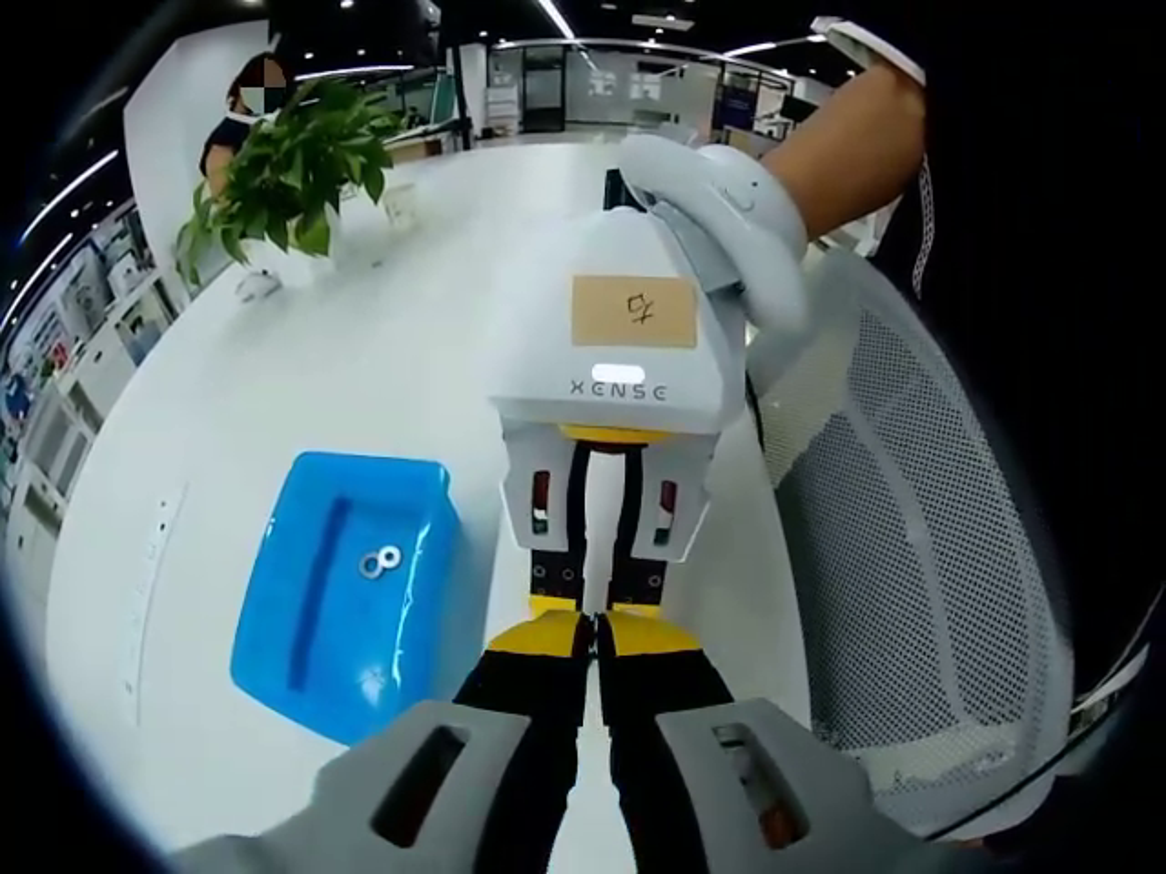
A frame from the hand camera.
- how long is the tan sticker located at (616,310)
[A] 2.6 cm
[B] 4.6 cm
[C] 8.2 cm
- A
